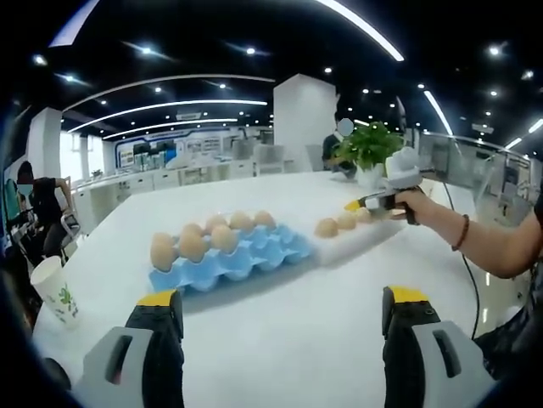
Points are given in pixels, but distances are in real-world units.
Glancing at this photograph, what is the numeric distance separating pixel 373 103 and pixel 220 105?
474.2 centimetres

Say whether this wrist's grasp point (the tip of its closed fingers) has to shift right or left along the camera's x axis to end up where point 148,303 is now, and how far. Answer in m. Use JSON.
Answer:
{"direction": "left", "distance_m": 0.074}

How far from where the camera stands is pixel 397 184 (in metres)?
0.289

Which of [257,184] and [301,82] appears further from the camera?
[301,82]

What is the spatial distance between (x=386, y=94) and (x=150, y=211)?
530.2 cm

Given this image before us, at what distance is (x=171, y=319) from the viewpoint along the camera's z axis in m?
0.070

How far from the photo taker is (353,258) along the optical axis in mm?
275

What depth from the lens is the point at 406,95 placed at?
316.1 centimetres

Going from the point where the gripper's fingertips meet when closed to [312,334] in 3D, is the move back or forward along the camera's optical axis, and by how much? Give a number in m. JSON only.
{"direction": "forward", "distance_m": 0.023}

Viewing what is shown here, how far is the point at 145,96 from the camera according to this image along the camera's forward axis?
300.2 cm

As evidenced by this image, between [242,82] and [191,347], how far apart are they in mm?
4900

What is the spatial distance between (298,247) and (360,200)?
0.194 m

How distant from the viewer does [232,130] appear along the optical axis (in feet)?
17.865

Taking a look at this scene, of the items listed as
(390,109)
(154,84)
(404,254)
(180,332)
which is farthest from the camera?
(390,109)

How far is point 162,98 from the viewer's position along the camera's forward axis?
3.404m

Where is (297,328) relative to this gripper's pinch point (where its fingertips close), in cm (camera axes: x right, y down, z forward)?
(2.2, 7.6, 3.2)

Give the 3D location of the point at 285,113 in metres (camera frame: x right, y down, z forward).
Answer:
(0.144, -2.053, 3.589)

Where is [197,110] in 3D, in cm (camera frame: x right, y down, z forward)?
(-264.4, -313.3, 479.3)

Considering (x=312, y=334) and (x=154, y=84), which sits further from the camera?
(x=154, y=84)

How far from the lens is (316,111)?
3.295m

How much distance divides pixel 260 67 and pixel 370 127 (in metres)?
3.551

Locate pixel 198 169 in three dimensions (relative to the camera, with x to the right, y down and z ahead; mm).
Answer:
(-1305, -610, 2695)

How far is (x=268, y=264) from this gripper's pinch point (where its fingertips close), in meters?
0.103

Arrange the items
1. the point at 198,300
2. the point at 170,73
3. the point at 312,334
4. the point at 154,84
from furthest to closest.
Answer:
the point at 154,84, the point at 170,73, the point at 198,300, the point at 312,334

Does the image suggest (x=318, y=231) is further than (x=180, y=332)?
Yes

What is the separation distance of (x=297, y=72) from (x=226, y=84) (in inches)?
72.85

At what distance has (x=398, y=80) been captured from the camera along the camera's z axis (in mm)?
2685
